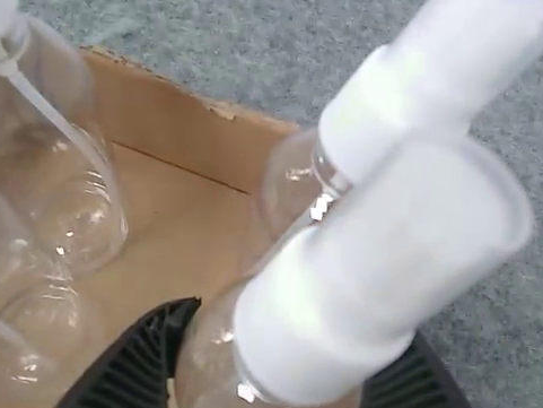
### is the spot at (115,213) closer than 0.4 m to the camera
yes

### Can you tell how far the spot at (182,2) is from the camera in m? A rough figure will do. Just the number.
0.37

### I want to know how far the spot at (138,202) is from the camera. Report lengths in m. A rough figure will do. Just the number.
0.28

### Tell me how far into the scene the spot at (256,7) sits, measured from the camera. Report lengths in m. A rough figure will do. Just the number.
0.38

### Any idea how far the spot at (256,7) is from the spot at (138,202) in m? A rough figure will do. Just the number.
0.19

